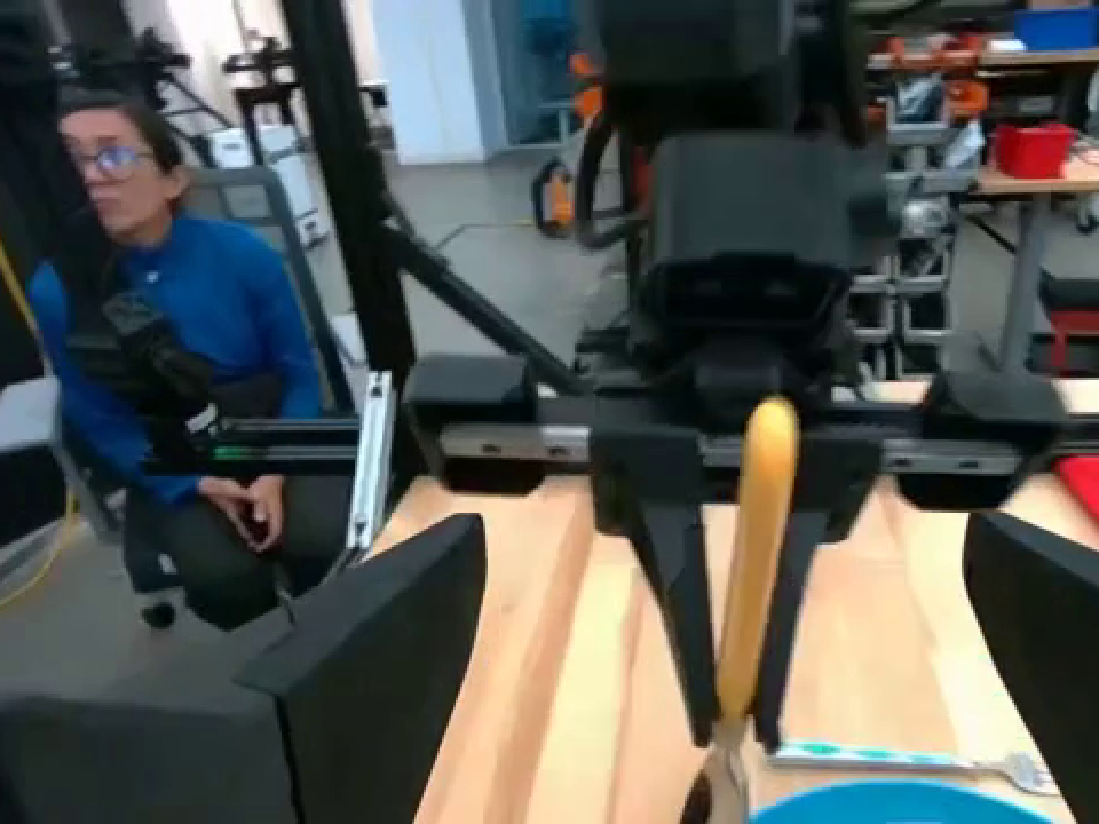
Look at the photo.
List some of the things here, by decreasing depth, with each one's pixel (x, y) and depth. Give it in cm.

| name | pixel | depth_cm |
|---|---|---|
| red bin | [1038, 152] | 199.0 |
| fork | [1024, 772] | 38.3 |

